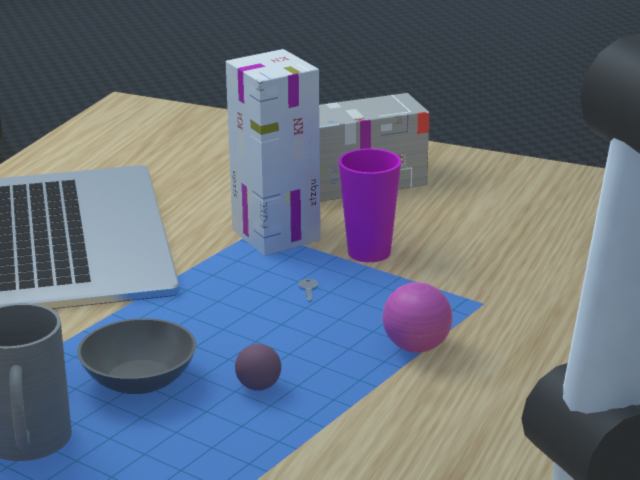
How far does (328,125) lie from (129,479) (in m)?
0.584

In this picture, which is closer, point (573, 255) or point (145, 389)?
point (145, 389)

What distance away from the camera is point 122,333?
1.416m

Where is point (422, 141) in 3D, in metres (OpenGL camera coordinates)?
(0.120, 0.115, -1.747)

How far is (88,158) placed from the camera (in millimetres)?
1857

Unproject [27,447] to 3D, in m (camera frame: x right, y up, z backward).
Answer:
(-0.243, -0.172, -1.238)

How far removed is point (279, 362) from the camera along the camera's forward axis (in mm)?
1358

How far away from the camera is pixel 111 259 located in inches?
62.28

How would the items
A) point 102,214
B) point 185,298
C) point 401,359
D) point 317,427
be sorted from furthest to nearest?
point 102,214, point 185,298, point 401,359, point 317,427

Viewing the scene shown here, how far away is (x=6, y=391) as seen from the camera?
124.1 cm

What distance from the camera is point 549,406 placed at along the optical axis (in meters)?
1.030

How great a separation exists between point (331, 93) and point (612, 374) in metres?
2.831

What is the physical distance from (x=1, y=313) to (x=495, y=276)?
21.18 inches

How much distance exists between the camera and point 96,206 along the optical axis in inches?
66.98

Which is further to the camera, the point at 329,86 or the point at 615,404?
the point at 329,86

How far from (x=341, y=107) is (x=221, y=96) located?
204.8 centimetres

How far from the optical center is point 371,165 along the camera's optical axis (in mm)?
1603

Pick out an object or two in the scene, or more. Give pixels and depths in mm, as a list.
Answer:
- box [274, 150]: 1565 mm
- ball [258, 367]: 1344 mm
